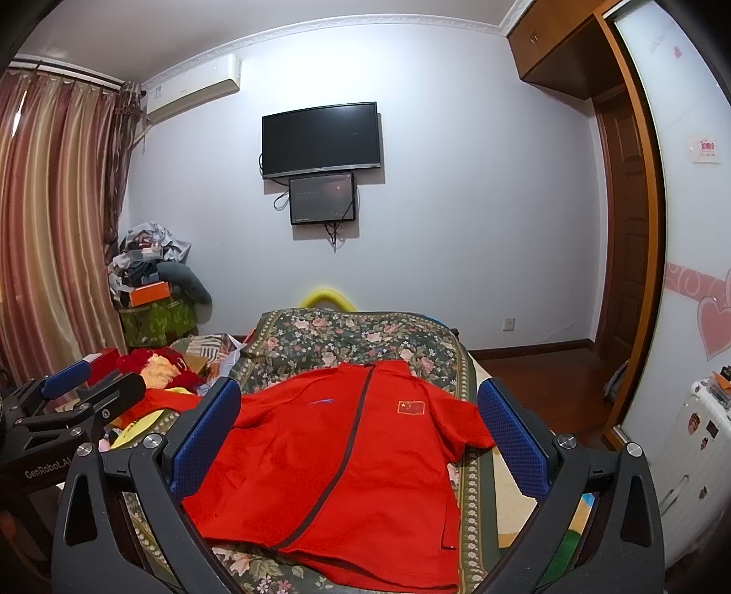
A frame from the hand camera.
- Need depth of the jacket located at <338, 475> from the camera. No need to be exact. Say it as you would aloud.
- forty centimetres
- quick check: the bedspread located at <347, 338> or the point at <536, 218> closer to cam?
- the bedspread located at <347, 338>
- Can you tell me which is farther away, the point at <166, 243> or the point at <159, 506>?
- the point at <166, 243>
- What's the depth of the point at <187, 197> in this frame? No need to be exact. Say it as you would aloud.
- one hundred sixty-six centimetres
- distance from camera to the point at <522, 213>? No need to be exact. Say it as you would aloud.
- one hundred fifty-five centimetres
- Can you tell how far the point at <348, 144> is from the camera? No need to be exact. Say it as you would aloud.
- one hundred forty-six centimetres
